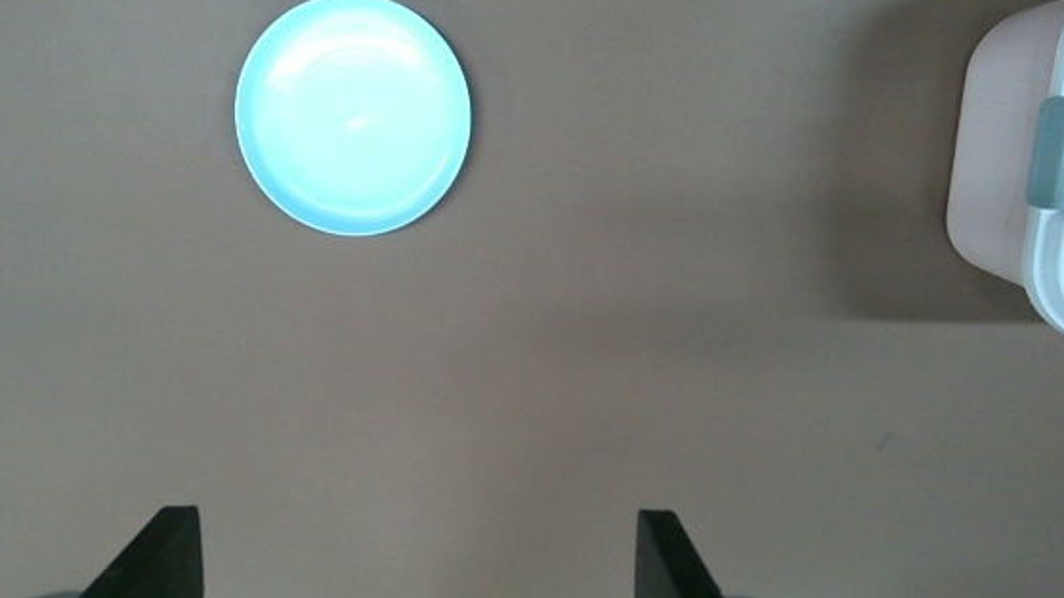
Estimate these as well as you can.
<question>Width of the light blue plate near (354, 100) please.</question>
<answer>~18.5 centimeters</answer>
